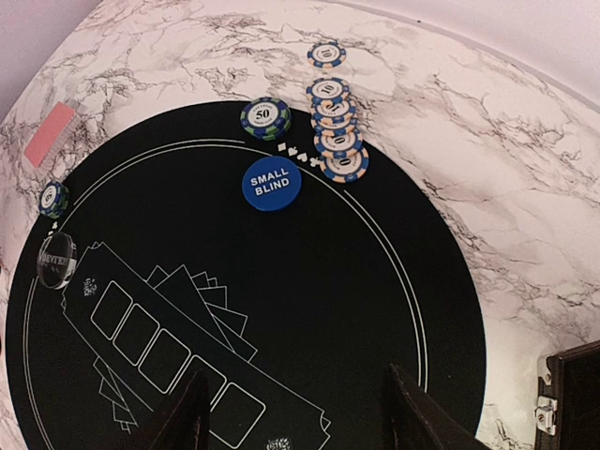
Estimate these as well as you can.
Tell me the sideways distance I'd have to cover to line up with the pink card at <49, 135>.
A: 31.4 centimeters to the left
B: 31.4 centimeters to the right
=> A
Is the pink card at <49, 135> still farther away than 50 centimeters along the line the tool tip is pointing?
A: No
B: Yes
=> A
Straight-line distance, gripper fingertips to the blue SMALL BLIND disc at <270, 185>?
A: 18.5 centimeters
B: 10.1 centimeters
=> A
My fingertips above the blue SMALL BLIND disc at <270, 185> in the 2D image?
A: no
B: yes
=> A
